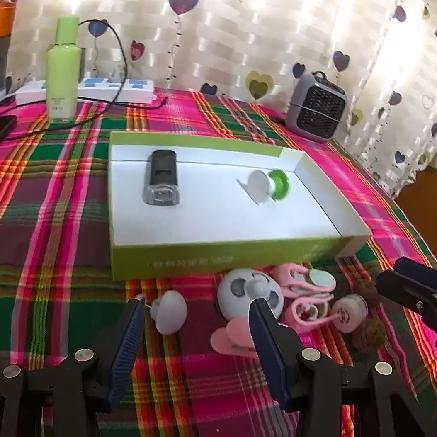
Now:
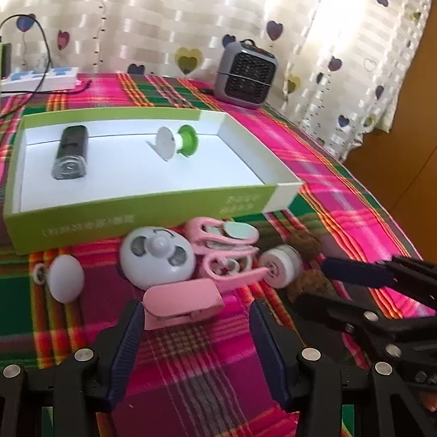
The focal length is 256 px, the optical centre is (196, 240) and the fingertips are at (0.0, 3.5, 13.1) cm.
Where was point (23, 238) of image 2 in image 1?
[124, 267]
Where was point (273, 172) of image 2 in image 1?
[348, 220]
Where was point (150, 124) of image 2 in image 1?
[234, 156]
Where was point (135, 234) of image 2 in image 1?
[234, 276]
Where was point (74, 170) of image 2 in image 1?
[167, 197]
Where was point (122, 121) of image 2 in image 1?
[209, 150]
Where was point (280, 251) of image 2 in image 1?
[351, 300]
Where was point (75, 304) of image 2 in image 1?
[174, 336]
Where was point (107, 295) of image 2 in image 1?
[204, 329]
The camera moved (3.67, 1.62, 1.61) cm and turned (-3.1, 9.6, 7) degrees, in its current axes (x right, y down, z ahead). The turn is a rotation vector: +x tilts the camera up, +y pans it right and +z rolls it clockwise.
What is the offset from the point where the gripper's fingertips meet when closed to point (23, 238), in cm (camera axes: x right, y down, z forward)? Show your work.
In image 1: (124, 267)
Lens distortion: too large to triangulate
Depth ≈ 12.8 cm
Right of the camera ≈ -10.4 cm
Down from the camera ≈ -0.1 cm
From the fingertips = (right, down, depth) − fingertips = (-10.4, -0.1, 12.8) − (0.0, 3.5, 13.1) = (-10.4, -3.6, -0.3) cm
Between the fingers? no
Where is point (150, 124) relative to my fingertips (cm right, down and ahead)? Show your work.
In image 1: (234, 156)
Lens distortion: too large to triangulate
Depth ≈ 26.5 cm
Right of the camera ≈ -5.2 cm
Down from the camera ≈ -13.1 cm
From the fingertips = (right, down, depth) − fingertips = (-5.2, -13.1, 26.5) − (0.0, 3.5, 13.1) = (-5.2, -16.6, 13.4) cm
Between the fingers? no
